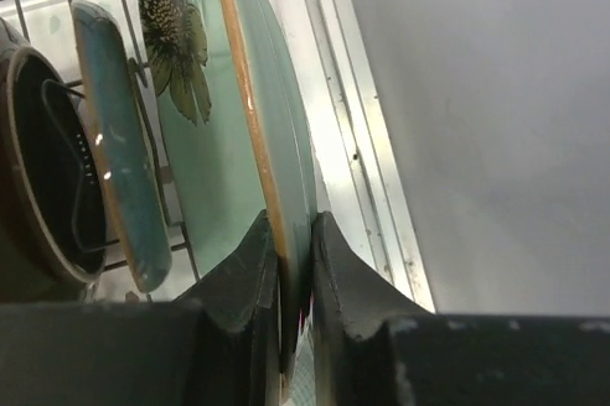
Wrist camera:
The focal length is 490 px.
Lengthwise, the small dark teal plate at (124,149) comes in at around 0.117 metres.
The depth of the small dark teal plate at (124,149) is 0.175 metres.
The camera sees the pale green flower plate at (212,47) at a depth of 0.194 metres.
